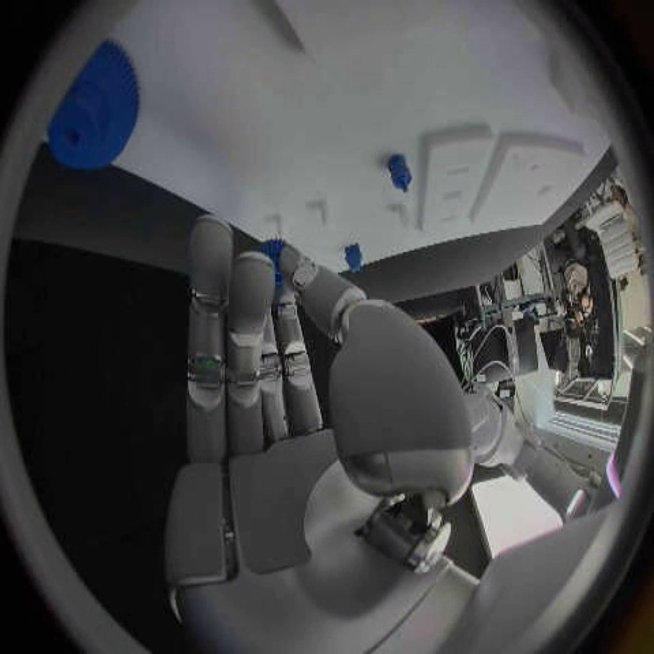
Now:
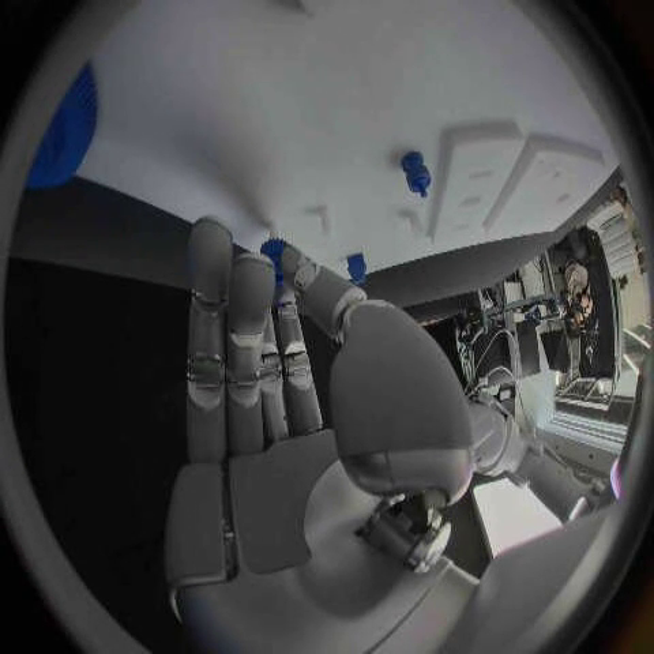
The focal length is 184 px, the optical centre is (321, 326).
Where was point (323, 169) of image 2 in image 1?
[321, 170]
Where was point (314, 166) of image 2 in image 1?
[313, 168]
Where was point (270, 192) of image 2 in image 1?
[276, 189]
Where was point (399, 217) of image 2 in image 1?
[389, 210]
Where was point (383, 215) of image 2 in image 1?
[374, 209]
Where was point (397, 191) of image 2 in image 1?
[384, 188]
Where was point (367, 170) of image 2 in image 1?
[357, 171]
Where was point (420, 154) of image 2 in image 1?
[403, 157]
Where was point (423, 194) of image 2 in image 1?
[405, 190]
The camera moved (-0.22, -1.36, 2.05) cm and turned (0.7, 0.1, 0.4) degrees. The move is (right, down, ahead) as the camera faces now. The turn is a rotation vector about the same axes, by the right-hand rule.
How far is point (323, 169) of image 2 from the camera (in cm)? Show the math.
Same point in image 1: (321, 170)
Lens distortion: too large to triangulate
Estimated depth ≈ 8.9 cm
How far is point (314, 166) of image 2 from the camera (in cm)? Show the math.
Same point in image 1: (313, 168)
Lens distortion: too large to triangulate
Estimated depth ≈ 8.7 cm
